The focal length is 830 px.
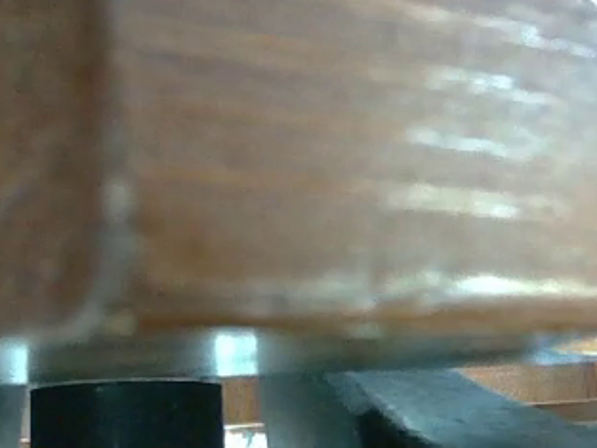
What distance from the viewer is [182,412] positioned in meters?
0.108

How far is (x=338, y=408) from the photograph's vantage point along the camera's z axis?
0.086 m

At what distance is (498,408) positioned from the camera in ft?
0.279

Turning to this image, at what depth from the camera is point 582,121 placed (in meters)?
0.062
